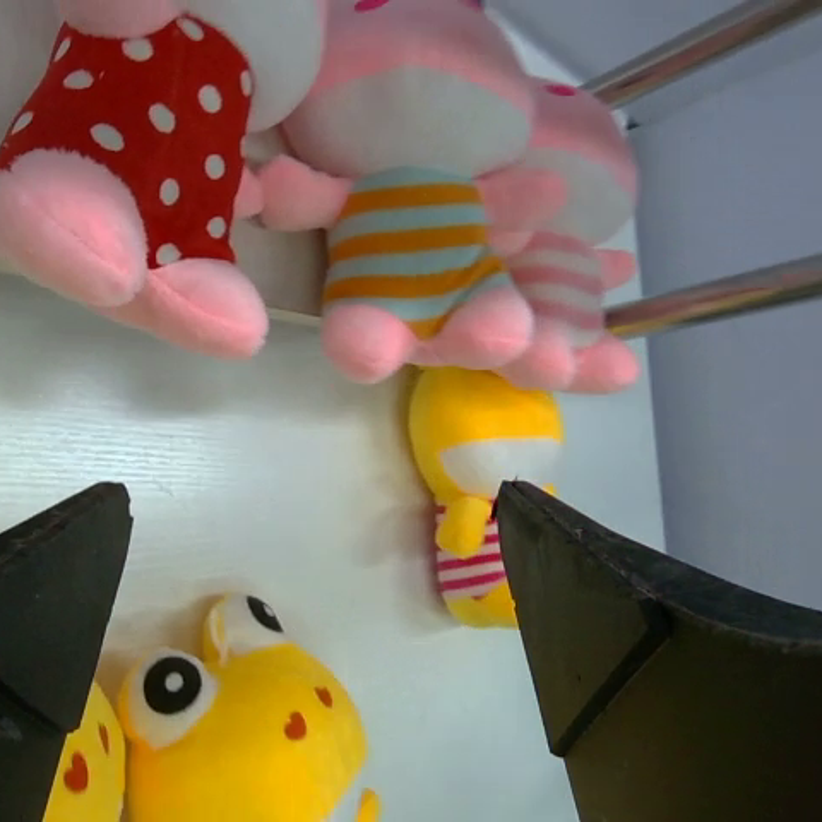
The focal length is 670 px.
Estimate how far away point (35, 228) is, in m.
0.162
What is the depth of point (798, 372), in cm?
65.2
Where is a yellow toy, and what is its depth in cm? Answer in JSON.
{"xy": [249, 732], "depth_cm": 26.3}
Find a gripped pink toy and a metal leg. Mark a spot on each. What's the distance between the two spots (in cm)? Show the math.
Gripped pink toy: pixel (408, 136), depth ≈ 27.4 cm
Metal leg: pixel (670, 64), depth ≈ 41.2 cm
Offset in the image plane ≈ 20.6 cm
Depth offset = 41.2 − 27.4 = 13.8 cm
Total distance = √(offset in the image plane² + depth offset²) = √(20.6² + 13.8²) = 24.8 cm
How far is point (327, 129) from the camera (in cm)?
27.7
